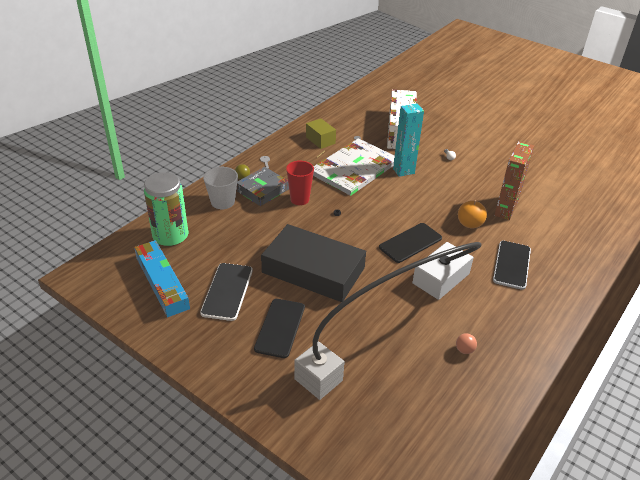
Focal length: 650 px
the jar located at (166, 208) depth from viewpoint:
1.40 metres.
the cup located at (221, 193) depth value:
1.54 metres.
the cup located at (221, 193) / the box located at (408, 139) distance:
0.49 metres.
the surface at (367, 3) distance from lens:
4.86 metres.
